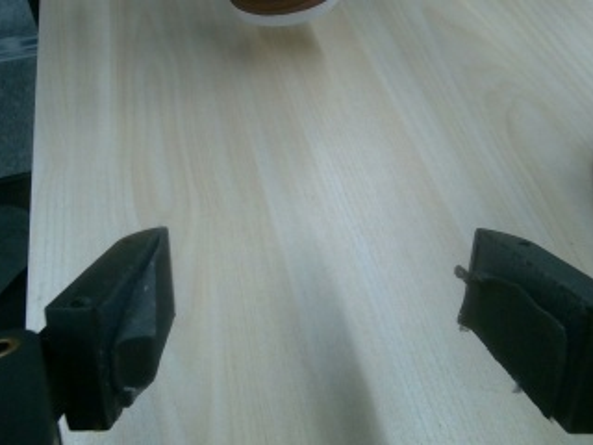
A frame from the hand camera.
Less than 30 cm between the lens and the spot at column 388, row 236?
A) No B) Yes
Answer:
B)
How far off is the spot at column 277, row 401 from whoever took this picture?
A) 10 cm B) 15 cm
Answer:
B)
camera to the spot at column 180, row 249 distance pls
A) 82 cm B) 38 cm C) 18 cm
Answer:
C)
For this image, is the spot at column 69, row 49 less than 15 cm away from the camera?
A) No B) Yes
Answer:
A)
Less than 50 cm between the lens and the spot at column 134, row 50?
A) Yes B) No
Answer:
A)
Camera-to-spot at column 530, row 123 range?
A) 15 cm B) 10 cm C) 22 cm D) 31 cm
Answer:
C)
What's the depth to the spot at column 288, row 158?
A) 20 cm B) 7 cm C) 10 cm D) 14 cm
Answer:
A)
